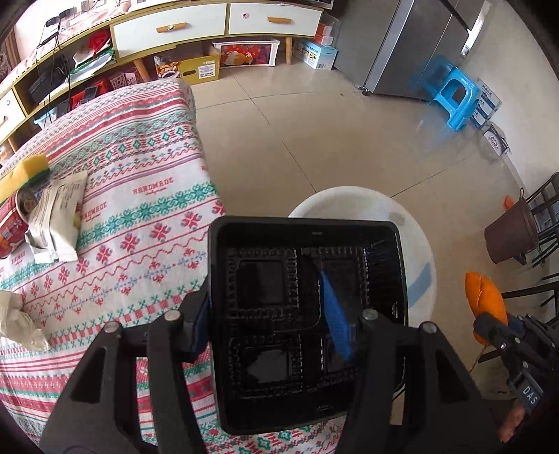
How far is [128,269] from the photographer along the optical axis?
13.8cm

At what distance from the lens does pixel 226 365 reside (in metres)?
0.087

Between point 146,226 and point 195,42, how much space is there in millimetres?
1189

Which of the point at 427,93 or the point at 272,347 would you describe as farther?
the point at 427,93

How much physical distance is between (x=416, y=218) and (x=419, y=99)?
4.017 ft

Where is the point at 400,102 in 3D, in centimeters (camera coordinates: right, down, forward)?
(81.7, -73.5, 102.2)

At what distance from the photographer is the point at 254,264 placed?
11.8cm

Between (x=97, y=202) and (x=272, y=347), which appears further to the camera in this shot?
(x=97, y=202)

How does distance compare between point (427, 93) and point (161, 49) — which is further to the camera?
point (427, 93)

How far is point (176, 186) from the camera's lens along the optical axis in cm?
18.3

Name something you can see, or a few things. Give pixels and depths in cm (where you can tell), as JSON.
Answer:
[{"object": "patterned tablecloth", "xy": [140, 175], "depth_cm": 17.8}, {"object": "white wrapper", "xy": [56, 220]}, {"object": "crumpled paper", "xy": [17, 321]}, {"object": "black plastic meal tray", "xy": [307, 314], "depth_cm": 11.5}, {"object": "red can", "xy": [11, 224]}, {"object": "blue stool", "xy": [454, 98]}]

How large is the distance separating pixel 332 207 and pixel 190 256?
0.148m

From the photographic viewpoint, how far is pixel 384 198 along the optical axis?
214mm

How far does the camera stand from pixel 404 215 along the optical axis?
0.209 metres

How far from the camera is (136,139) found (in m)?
0.197

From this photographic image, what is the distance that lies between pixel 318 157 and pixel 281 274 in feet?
1.979

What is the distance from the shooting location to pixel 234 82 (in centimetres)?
80.9

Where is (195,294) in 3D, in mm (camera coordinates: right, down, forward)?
(-35, 34, 91)
